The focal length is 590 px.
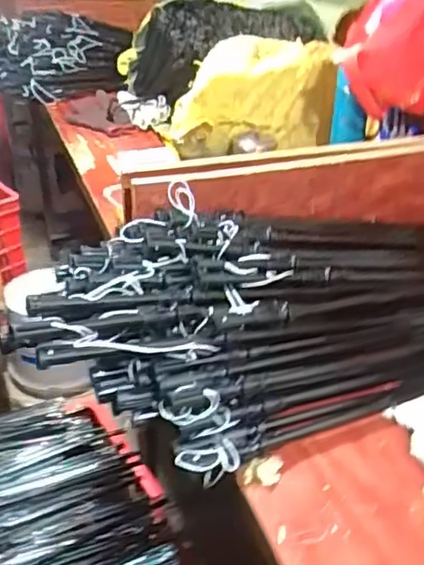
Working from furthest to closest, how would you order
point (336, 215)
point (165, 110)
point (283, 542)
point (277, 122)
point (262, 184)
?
point (165, 110), point (277, 122), point (336, 215), point (262, 184), point (283, 542)

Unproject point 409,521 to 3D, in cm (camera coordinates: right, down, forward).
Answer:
(18.3, 22.2, 53.3)

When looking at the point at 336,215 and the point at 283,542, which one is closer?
the point at 283,542

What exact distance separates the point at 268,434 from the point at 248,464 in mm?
37

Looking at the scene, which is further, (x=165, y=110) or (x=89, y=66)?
(x=89, y=66)

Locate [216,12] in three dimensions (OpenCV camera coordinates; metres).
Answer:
(0.014, -0.673, 1.523)

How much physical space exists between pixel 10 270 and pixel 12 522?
114.1cm

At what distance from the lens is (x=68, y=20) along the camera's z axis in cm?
169.2

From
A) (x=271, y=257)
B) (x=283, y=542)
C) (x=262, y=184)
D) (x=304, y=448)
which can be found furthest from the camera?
(x=262, y=184)

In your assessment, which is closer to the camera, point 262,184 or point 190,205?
point 190,205

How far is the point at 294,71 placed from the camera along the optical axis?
1.151 metres

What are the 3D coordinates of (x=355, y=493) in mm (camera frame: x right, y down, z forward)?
(139, 204, 556)

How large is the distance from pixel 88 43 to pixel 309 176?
1.044 m

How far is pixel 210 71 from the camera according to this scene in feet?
3.712

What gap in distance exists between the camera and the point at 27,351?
155.9 centimetres

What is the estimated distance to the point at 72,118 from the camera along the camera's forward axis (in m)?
1.427

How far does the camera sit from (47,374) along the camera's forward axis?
61.29 inches

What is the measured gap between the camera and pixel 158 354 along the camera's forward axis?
1.967ft

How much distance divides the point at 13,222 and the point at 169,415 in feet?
4.425

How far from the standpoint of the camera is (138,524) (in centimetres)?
79.6

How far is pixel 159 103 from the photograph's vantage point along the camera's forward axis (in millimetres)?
1390

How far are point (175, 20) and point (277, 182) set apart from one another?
2.863 ft

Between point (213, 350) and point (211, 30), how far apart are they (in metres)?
1.010
